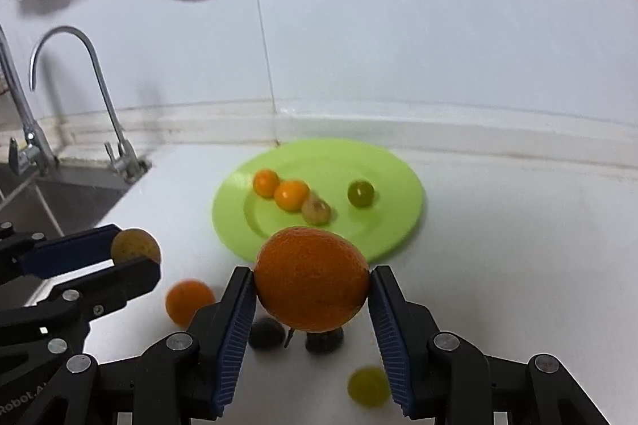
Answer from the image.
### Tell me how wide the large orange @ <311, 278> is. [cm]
3.7 cm

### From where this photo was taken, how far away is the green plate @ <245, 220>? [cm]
34.8 cm

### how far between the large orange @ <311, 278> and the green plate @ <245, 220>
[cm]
25.4 cm

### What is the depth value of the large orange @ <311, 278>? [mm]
103 mm

